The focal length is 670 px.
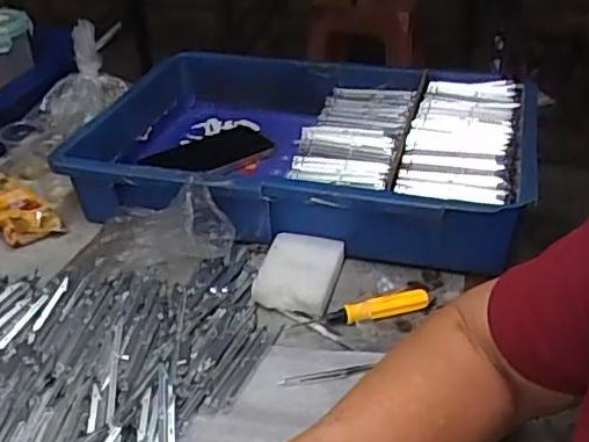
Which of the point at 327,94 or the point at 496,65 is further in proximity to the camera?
the point at 496,65

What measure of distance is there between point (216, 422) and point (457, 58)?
4.934 feet

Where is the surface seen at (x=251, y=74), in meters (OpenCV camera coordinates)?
(-0.051, -0.172, 0.787)

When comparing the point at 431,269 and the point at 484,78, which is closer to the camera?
the point at 431,269

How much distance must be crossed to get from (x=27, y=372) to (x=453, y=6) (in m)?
1.497

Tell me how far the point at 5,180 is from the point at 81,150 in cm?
10.4

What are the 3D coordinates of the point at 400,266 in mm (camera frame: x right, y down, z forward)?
(90, 39, 565)

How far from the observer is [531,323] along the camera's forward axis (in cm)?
33.8

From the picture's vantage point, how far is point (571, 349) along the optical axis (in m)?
0.321

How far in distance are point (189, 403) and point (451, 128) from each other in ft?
1.148

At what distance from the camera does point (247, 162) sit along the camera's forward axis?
27.81 inches

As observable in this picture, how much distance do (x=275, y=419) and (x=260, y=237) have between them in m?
0.192

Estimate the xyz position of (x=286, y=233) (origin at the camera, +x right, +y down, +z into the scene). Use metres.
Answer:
(-0.006, 0.011, 0.574)

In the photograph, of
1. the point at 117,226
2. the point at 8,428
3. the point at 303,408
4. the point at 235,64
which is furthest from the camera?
the point at 235,64

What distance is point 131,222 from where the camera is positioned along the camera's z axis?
569 millimetres

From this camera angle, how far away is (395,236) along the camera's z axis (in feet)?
1.778

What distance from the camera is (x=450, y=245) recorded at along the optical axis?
20.97 inches

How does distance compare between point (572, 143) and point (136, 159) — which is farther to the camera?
point (572, 143)

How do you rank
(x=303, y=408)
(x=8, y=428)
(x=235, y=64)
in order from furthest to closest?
(x=235, y=64) → (x=303, y=408) → (x=8, y=428)

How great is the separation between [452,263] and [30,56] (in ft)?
1.964

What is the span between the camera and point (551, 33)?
1.735 m

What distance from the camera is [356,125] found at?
2.214 ft

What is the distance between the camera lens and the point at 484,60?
177.3 centimetres
